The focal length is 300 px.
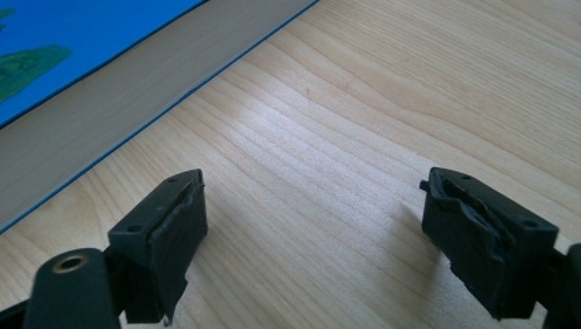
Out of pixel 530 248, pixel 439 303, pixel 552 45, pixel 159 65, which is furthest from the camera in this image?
pixel 552 45

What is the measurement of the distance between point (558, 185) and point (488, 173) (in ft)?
0.083

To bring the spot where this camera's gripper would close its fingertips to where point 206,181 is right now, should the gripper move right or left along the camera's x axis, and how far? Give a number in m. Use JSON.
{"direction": "left", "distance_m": 0.040}

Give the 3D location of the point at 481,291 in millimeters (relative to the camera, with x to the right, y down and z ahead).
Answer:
(44, 29, 67)

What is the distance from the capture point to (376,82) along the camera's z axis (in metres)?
0.137

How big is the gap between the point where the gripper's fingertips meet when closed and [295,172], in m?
0.008

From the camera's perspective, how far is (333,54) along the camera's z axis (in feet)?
0.480

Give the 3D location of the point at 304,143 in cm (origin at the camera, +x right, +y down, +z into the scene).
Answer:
(0.6, -0.9, 12.0)

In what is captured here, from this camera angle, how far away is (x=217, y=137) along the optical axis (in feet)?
0.398

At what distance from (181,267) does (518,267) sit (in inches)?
2.88

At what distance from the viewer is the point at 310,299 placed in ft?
0.301

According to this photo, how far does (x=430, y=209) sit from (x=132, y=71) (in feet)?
0.350

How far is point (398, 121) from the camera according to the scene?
4.96 inches

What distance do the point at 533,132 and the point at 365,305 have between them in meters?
0.102

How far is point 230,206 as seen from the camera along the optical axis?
107 millimetres

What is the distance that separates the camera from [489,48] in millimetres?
149

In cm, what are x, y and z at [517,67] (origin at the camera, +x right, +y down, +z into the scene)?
(10.9, -4.6, 14.2)

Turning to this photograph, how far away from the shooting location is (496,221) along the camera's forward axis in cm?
6.5

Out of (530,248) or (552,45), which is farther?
(552,45)

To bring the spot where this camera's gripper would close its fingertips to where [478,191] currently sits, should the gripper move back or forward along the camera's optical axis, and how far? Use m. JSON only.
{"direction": "back", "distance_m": 0.038}

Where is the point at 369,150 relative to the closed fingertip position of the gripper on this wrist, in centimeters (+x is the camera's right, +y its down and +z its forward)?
(2.3, -1.2, 0.6)

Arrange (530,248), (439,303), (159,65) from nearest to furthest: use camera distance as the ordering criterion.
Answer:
(530,248)
(439,303)
(159,65)

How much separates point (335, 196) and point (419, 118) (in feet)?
0.174

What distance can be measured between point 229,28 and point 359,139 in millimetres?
73

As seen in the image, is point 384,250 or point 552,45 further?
point 552,45

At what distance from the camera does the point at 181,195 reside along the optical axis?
75mm

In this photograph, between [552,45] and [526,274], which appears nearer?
[526,274]
